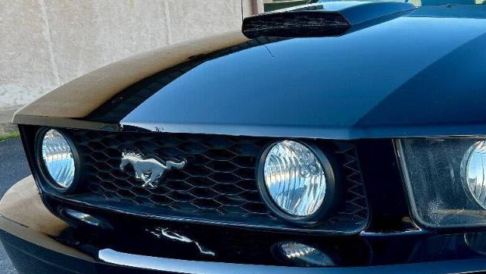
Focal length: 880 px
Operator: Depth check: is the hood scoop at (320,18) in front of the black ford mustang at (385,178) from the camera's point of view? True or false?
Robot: false
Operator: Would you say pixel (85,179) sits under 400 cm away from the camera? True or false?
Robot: true
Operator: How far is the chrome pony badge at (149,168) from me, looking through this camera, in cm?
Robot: 227.1 cm
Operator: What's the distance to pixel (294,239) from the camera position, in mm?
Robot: 2095 mm
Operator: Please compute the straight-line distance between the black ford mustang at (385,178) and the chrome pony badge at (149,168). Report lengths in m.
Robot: 0.659 m
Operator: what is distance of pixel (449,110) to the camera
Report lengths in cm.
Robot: 201.6 cm
